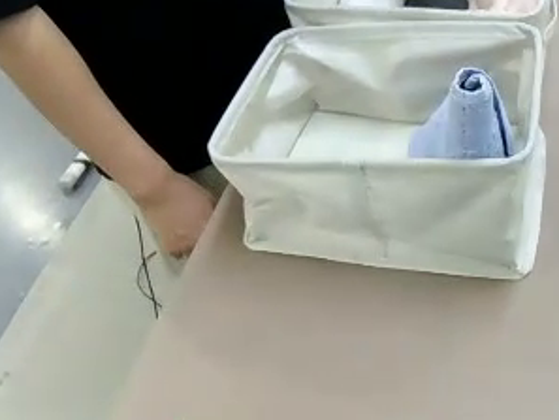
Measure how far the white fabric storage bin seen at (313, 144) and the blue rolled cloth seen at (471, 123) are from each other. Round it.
11 inches.
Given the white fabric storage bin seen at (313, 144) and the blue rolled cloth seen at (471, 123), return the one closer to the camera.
The blue rolled cloth.
